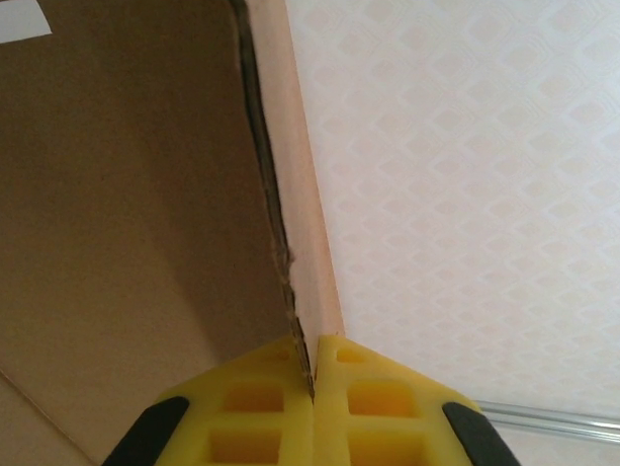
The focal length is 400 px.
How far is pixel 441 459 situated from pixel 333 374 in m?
0.025

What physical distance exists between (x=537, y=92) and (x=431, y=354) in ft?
1.674

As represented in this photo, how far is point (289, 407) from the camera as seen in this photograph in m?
0.062

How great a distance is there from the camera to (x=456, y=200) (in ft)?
1.738

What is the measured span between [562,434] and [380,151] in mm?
669

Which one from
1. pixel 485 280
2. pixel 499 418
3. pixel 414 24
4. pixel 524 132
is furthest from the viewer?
pixel 499 418

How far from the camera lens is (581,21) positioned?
1.221 ft

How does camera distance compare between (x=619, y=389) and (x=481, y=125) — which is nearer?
(x=481, y=125)

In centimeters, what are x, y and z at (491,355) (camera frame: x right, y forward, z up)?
(32.8, 70.9, -22.1)

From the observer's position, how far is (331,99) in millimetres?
495

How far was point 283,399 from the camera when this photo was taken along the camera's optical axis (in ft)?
0.216

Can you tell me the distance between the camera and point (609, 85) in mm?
397

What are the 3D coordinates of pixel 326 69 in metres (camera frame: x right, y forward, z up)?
(0.020, 0.474, 0.196)

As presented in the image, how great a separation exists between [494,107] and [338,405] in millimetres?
463

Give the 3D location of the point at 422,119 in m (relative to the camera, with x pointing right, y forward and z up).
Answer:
(0.135, 0.475, 0.137)

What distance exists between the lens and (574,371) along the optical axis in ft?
2.212

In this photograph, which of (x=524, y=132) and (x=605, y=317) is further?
(x=605, y=317)

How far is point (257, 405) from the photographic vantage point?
72 mm

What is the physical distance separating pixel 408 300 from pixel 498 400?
0.327m

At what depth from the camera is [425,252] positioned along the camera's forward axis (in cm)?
60.3

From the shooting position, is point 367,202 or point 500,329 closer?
point 367,202

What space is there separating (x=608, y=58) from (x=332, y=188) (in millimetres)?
343

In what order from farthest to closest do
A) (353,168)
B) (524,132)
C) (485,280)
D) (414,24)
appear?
(485,280) → (353,168) → (524,132) → (414,24)
